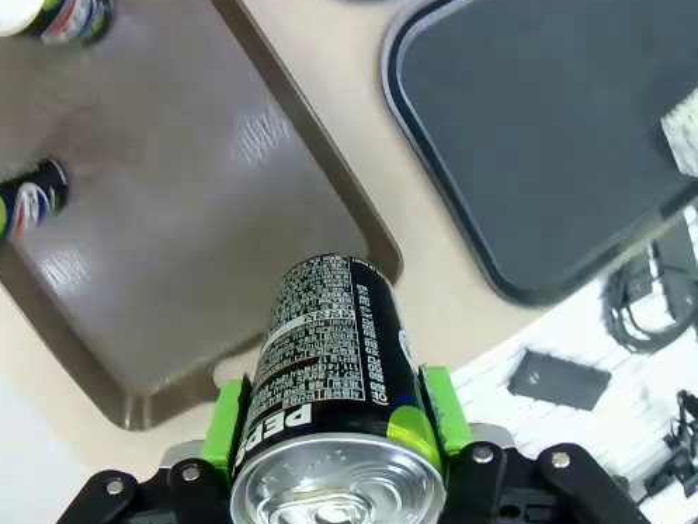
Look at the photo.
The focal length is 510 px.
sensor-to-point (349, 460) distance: 10.7 cm.
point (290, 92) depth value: 34.7 cm.
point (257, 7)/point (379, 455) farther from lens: Point (257, 7).
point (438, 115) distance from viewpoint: 36.4 cm.
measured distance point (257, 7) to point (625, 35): 30.2 cm.
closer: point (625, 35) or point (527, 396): Point (625, 35).
